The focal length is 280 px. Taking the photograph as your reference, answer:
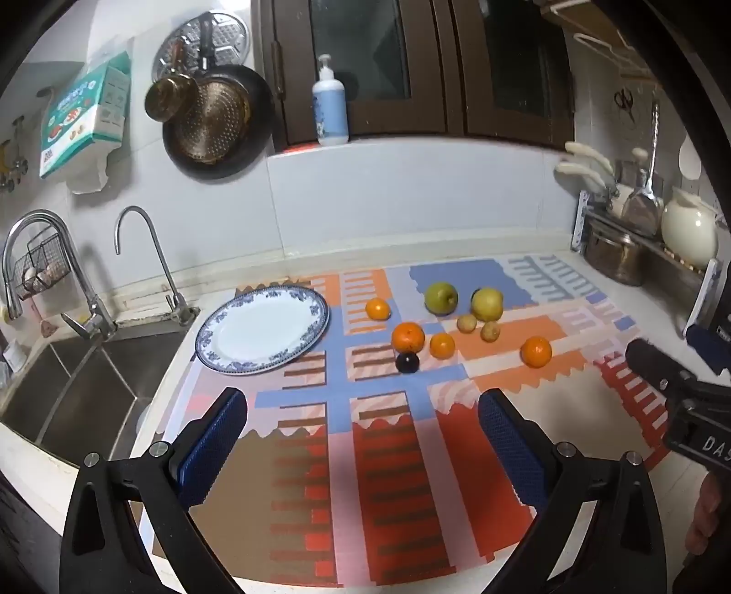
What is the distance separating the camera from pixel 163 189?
423 millimetres

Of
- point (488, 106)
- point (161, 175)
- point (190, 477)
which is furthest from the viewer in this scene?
point (488, 106)

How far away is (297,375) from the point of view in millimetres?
329

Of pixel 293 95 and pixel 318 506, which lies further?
pixel 293 95

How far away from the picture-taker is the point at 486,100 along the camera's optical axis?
444 mm

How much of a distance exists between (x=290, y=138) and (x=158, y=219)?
0.325 meters

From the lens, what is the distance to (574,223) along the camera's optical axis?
0.556m

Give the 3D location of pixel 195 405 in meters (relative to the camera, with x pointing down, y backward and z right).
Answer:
(0.119, -0.294, -0.210)

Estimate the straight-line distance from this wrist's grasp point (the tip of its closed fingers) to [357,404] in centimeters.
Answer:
17.0

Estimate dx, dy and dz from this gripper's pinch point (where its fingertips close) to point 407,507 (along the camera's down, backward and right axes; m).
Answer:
(0.127, -0.057, 0.038)

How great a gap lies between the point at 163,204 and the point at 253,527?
0.576m

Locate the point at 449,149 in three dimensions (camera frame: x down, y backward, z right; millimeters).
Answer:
(-307, -453, 167)

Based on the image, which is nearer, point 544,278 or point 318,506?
point 318,506

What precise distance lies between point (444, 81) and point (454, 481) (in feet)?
2.200

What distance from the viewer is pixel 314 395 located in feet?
0.987

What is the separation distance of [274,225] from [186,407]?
1.191 feet

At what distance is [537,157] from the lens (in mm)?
463

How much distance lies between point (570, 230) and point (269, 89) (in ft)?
2.474

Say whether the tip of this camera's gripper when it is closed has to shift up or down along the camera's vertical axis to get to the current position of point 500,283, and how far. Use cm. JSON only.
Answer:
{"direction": "up", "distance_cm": 8.4}

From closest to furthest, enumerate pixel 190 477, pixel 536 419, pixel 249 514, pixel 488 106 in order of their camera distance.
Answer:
pixel 190 477 < pixel 249 514 < pixel 536 419 < pixel 488 106

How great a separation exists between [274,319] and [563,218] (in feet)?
2.303

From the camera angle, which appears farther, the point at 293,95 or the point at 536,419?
the point at 293,95

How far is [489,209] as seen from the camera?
0.529 meters

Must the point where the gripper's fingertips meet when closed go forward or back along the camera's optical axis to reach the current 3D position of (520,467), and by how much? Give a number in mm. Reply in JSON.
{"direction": "back", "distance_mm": 66}

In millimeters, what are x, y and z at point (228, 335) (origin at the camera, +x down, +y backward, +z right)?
(39, -404, -209)

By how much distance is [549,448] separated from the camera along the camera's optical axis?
60 mm

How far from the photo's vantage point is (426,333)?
1.227ft
